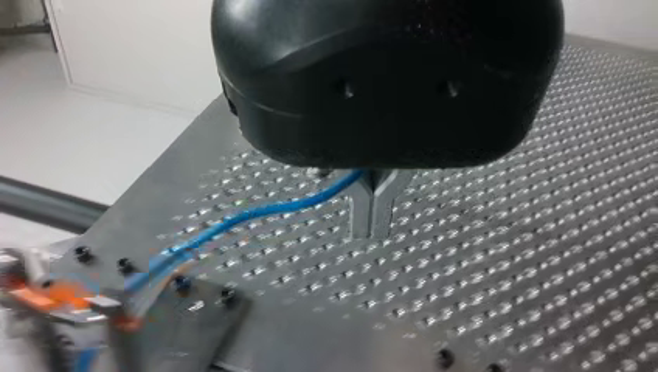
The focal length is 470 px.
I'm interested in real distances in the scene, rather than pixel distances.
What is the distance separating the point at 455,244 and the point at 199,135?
24.8 centimetres

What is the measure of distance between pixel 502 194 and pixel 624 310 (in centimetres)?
13.3

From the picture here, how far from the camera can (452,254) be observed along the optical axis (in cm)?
36.4

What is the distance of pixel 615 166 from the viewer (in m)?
0.488

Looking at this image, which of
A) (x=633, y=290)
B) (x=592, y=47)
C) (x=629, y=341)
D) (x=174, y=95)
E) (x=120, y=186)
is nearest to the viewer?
(x=629, y=341)

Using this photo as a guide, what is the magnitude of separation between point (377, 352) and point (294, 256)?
3.62 inches

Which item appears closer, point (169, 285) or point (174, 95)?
point (169, 285)

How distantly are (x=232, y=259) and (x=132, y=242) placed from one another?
2.78 inches

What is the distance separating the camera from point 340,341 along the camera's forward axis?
0.292 meters

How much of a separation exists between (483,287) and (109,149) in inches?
56.89

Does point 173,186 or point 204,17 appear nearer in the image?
point 173,186

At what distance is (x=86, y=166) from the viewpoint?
1.439 m

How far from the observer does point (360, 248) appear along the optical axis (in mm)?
353

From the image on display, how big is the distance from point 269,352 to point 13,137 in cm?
157.9

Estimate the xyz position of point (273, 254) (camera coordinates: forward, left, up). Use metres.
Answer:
(0.338, 0.042, -0.042)

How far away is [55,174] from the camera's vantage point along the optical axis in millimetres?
1394

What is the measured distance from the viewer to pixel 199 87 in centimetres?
159.9

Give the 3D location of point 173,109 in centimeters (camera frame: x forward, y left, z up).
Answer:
(168.1, 56.8, 31.0)

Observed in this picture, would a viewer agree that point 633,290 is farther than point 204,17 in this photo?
No

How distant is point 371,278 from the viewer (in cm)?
33.3

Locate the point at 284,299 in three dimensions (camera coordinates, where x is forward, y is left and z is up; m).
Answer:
(0.310, 0.032, -0.068)

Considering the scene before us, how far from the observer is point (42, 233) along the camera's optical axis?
4.096 feet

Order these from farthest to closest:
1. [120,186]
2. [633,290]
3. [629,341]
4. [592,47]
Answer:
1. [120,186]
2. [592,47]
3. [633,290]
4. [629,341]
